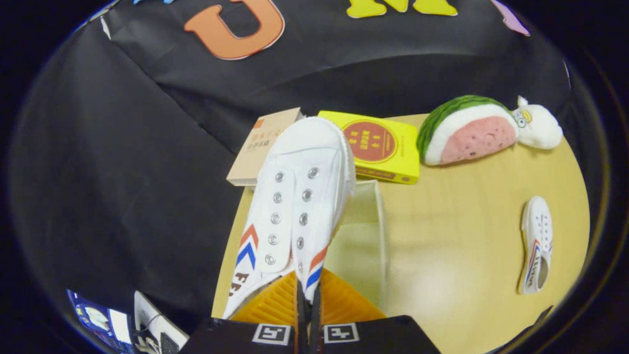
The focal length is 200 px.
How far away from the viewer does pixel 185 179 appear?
2.299 ft

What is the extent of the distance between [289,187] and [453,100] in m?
0.461

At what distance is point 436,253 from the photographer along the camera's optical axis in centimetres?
30.7

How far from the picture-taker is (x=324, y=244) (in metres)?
0.118

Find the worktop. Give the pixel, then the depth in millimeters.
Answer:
[454, 257], 285 millimeters

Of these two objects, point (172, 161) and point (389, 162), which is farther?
point (172, 161)

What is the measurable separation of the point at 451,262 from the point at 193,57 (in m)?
0.976

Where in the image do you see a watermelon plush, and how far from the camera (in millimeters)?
(467, 130), 326 millimeters

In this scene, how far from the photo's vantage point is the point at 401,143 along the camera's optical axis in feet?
1.424

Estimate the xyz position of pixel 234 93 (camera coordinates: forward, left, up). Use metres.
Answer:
(0.629, 0.283, 0.350)

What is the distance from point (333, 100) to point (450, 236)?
559mm

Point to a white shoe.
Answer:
[296, 206]

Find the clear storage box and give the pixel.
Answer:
(369, 238)

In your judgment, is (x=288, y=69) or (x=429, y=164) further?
(x=288, y=69)

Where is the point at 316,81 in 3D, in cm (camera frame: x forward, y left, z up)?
(57.0, -0.8, 34.3)

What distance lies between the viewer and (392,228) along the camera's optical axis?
0.380 meters

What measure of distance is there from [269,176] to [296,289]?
96 mm

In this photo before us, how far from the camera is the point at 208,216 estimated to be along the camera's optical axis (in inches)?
31.17

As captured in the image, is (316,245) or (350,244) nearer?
(316,245)

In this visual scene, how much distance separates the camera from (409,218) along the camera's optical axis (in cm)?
37.8

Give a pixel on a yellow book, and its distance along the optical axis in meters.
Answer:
[381, 147], 0.431 meters

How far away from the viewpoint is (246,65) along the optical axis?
53.3cm
